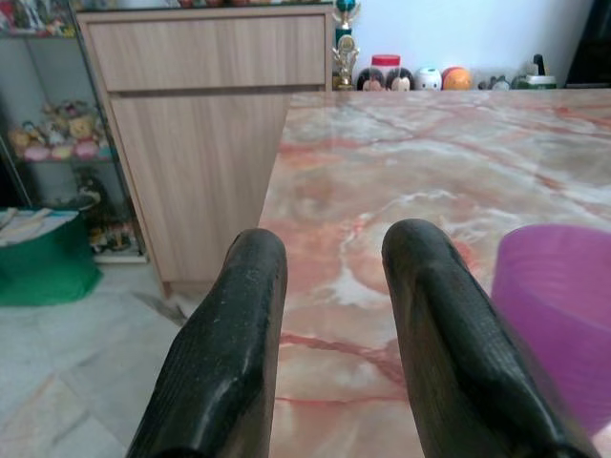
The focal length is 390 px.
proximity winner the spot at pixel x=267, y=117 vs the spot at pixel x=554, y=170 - the spot at pixel x=554, y=170
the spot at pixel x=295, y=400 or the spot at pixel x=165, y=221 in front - the spot at pixel x=295, y=400
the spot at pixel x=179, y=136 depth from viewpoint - 103.4 centimetres
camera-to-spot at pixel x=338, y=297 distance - 26.5 centimetres
